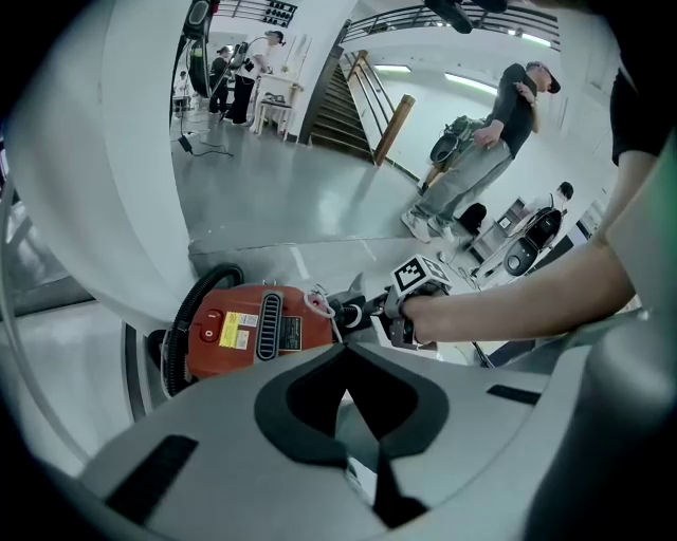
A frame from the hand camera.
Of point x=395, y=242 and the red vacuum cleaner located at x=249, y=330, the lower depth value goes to the red vacuum cleaner located at x=249, y=330.
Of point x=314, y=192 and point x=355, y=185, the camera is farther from point x=355, y=185.
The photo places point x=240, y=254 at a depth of 48.0 centimeters.
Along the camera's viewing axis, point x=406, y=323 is 26.3 centimeters out.
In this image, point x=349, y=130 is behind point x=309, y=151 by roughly 63.7 centimeters.
